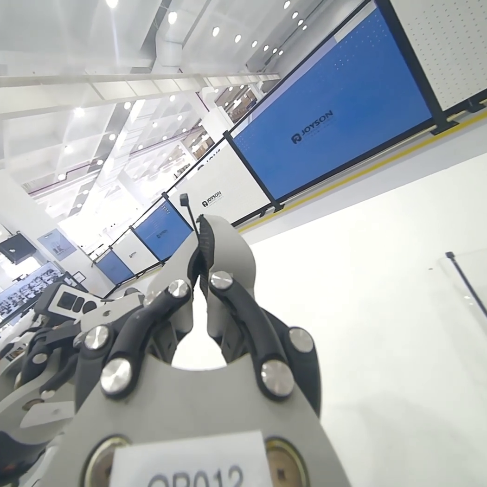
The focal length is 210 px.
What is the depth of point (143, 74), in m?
3.922
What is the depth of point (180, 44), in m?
3.849
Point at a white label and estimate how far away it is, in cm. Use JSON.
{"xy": [232, 461], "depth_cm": 4.4}
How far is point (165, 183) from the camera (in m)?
5.979
